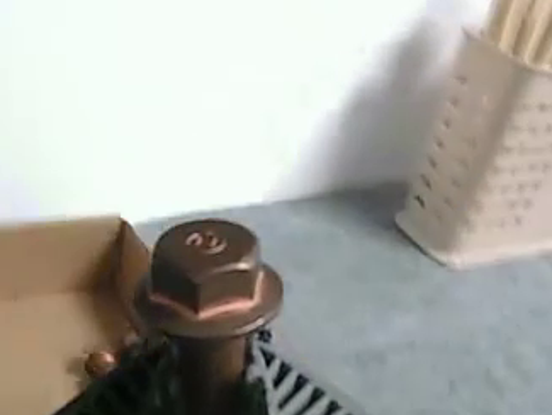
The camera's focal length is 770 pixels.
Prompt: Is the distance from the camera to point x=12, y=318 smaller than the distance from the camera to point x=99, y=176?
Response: Yes

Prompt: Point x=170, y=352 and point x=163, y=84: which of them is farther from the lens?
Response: Point x=163, y=84

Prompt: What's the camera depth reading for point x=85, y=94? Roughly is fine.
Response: ~45 cm

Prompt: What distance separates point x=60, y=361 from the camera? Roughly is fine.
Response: ~40 cm

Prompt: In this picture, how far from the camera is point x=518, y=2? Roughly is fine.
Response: ~53 cm

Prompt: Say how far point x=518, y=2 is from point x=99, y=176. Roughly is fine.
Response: ~30 cm

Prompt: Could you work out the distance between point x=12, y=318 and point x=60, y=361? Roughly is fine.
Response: ~4 cm

